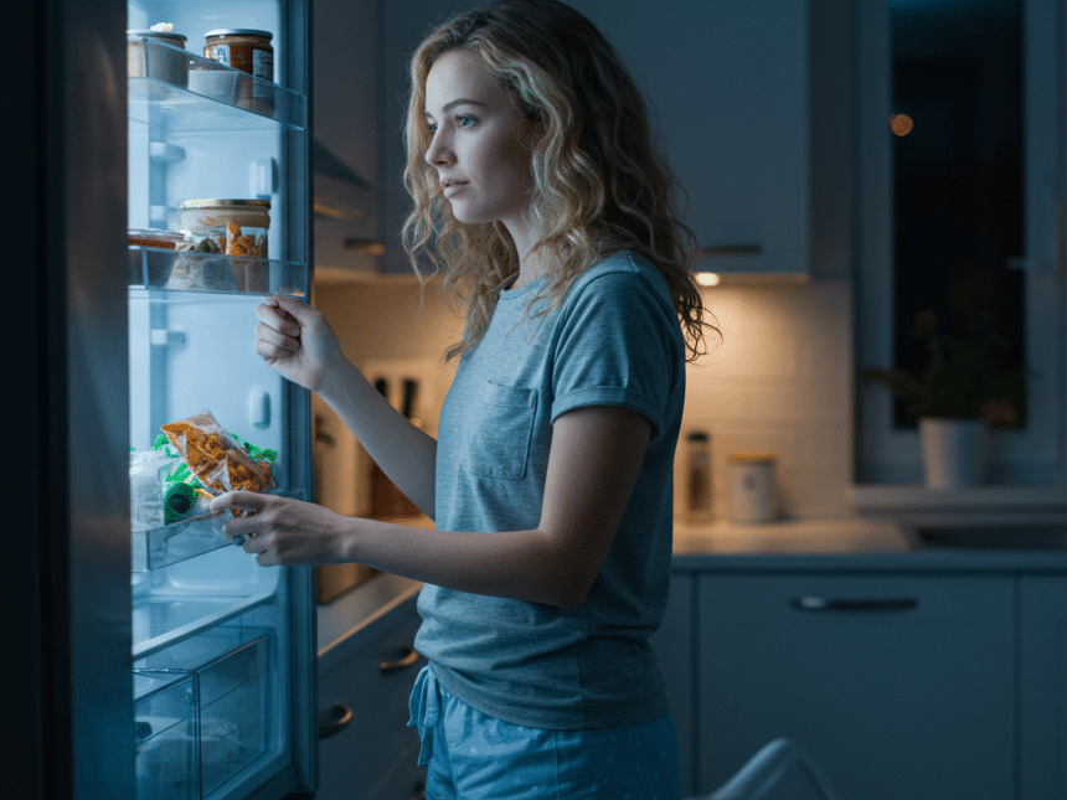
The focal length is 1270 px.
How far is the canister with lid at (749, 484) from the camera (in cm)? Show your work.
Edge pixels: (752, 454), (752, 523)
Physical size ≈ 15.4 cm
Size in the image = 523 - 454 = 69 px
Distance = focal length · physical size / size in the image = 1270 · 15.4 / 69 = 283.4 cm
